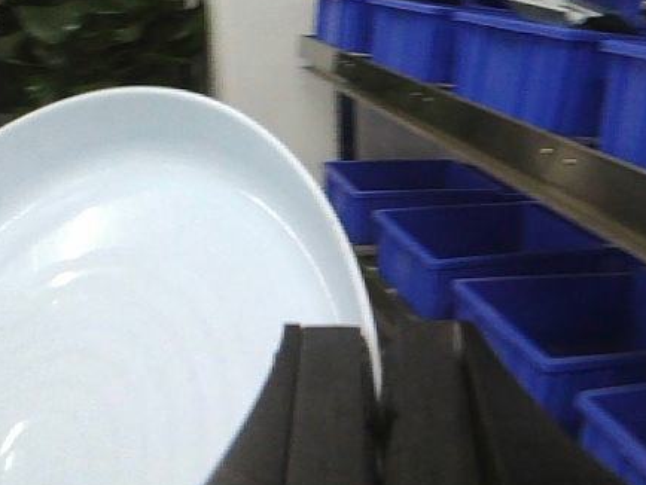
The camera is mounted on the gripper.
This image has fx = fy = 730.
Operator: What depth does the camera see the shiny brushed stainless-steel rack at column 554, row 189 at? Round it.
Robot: approx. 104cm
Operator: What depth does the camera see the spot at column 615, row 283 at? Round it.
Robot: approx. 155cm
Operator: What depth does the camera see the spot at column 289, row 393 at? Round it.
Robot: approx. 10cm
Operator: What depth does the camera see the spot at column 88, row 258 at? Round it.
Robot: approx. 21cm
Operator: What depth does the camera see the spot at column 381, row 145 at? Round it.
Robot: approx. 231cm
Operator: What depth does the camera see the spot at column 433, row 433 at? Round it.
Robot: approx. 9cm
